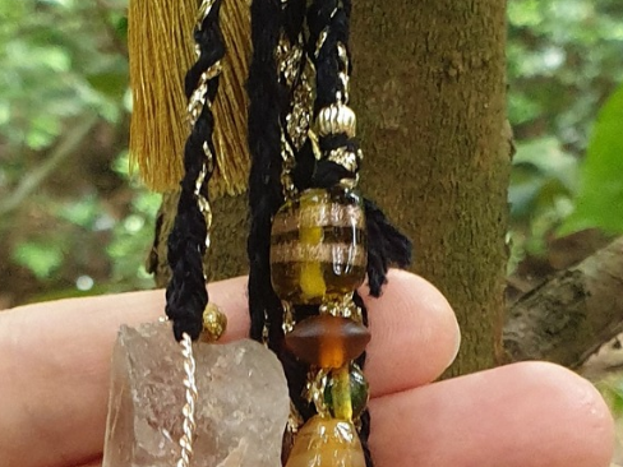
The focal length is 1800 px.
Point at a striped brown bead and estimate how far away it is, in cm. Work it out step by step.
Location: (318, 246)
Edge pixels: (298, 304), (340, 190)
Size in the image = sqrt((340 - 298)^2 + (304 - 190)^2) = 121 px
Physical size ≈ 1.4 cm
Distance from the camera = focal length * physical size / size in the image = 1800 * 1.4 / 121 = 20.8 cm
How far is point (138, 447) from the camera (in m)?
0.21
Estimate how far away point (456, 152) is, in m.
0.22
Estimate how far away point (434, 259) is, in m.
0.22
